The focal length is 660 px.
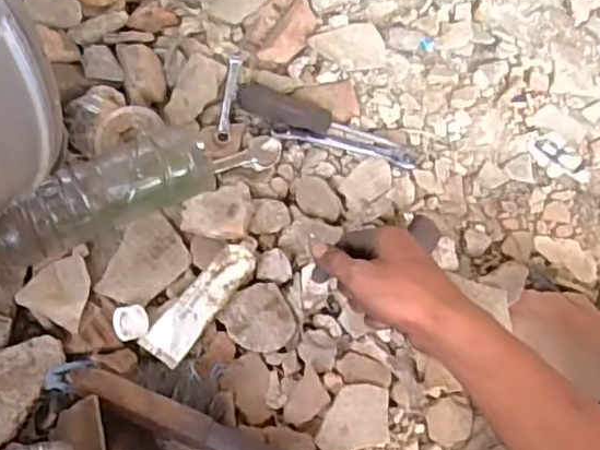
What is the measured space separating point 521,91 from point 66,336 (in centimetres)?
50.0

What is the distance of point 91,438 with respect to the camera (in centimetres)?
46.9

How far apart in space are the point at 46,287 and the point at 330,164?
284mm

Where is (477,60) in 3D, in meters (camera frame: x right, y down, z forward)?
(0.180, -0.169, 0.701)

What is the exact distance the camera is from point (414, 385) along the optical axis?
0.548 meters

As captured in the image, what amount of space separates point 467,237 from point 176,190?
274 mm

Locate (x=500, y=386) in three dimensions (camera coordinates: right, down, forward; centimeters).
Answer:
(12.2, 10.0, 41.9)

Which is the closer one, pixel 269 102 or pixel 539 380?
pixel 539 380

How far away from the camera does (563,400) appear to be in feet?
1.293

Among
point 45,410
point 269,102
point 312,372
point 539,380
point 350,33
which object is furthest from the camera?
point 350,33

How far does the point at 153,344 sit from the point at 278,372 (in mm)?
107

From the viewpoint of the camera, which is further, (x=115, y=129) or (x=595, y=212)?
(x=595, y=212)

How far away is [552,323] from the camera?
581 mm

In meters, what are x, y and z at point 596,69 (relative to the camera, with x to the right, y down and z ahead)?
(0.300, -0.159, 0.709)

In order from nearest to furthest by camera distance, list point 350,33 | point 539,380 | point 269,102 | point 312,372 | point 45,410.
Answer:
point 539,380 → point 45,410 → point 312,372 → point 269,102 → point 350,33

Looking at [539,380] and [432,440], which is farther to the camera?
[432,440]

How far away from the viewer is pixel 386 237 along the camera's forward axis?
0.497 m

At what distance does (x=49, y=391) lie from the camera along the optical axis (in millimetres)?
501

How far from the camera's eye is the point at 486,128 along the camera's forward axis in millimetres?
673

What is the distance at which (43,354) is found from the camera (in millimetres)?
506

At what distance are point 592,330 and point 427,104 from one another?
26.2 cm

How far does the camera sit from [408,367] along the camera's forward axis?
22.04 inches

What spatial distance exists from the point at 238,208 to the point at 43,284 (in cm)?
17.8
